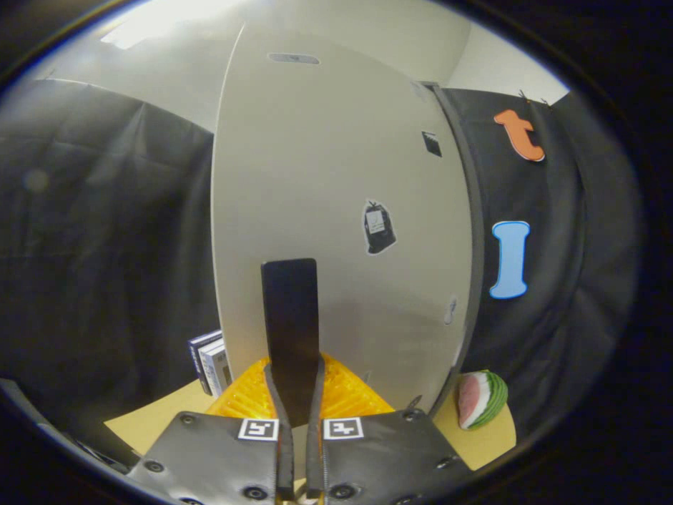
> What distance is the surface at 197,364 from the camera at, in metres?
About 0.553 m.
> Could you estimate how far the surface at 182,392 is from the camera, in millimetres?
About 541 mm.
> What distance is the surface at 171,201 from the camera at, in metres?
About 0.696 m.
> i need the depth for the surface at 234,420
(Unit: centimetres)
About 5.7 cm.
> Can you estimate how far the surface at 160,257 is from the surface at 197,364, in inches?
About 17.8 in.
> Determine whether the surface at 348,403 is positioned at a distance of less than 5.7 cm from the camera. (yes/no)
No.
